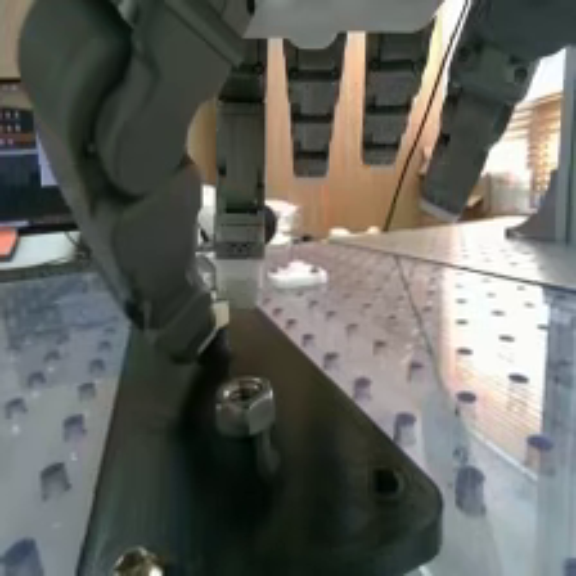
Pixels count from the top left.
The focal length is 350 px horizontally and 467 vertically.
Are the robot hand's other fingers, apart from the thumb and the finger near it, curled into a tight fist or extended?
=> Extended, not in a fist
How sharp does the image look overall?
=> The image looks somewhat soft and low in resolution, with fine details blurred.
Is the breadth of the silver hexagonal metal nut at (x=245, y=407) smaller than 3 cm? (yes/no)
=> yes
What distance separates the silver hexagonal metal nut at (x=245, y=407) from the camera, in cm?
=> About 7.5 cm from the camera.
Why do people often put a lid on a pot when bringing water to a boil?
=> A lid traps heat and steam, so the water boils faster and uses less energy.
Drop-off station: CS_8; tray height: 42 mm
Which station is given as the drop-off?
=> CS_8
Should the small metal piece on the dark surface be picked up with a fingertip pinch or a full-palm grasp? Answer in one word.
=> Pinch
